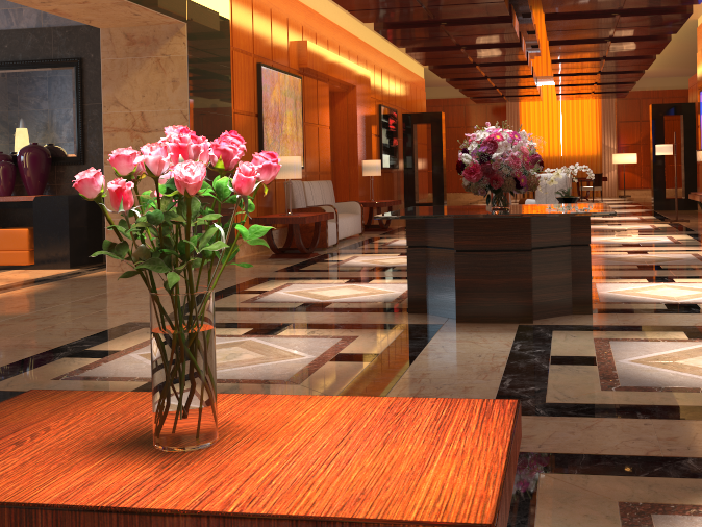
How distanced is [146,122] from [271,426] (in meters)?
8.87

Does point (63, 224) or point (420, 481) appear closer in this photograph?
point (420, 481)

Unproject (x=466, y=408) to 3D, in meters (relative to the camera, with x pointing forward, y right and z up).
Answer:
(1.96, 0.24, -0.30)

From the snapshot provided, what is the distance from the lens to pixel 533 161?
21.9 feet

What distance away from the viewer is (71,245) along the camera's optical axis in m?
11.0

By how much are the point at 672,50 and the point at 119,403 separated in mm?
24805

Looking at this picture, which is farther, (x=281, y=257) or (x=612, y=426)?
(x=281, y=257)

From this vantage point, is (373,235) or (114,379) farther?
(373,235)

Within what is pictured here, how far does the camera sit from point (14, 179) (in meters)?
11.4

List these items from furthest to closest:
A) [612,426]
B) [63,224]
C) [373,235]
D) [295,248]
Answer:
[373,235] → [295,248] → [63,224] → [612,426]

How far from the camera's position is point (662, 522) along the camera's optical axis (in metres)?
2.72

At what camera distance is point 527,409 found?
4010mm

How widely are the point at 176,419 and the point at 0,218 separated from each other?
11.1 meters

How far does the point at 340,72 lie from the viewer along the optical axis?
53.8 feet

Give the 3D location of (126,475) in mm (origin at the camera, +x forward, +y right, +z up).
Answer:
(1606, -375, -353)

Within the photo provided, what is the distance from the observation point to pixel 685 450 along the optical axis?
337 centimetres

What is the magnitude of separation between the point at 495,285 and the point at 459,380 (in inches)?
68.2

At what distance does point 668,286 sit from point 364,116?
11.2 m

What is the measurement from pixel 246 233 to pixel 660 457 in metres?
2.16

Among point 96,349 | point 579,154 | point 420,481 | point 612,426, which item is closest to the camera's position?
point 420,481

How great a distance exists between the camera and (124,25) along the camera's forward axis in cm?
1012

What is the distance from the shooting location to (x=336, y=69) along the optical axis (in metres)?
16.2

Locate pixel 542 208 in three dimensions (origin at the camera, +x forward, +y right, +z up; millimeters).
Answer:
(6638, 1387, 395)
